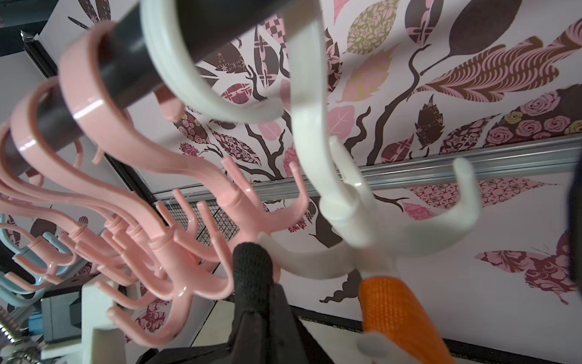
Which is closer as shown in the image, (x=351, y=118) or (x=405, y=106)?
(x=405, y=106)

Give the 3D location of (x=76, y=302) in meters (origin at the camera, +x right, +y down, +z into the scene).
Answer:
(-0.140, 0.073, 0.159)

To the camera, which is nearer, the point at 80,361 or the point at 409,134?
the point at 80,361

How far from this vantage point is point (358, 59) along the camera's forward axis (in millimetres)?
366

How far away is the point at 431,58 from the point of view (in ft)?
1.125

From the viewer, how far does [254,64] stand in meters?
0.419

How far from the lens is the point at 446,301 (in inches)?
23.21

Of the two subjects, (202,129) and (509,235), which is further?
(202,129)

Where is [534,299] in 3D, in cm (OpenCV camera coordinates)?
(42.9, 19.1, 51.4)

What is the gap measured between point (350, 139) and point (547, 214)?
30.5 centimetres

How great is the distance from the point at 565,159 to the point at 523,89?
95 mm

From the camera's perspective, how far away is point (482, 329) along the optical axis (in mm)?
589

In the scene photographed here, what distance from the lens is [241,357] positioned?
2.63 inches

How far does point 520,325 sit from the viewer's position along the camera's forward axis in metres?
0.551

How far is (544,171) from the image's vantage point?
0.357 metres

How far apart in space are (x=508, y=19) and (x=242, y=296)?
15.60 inches

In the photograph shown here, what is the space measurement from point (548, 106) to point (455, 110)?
0.307 ft

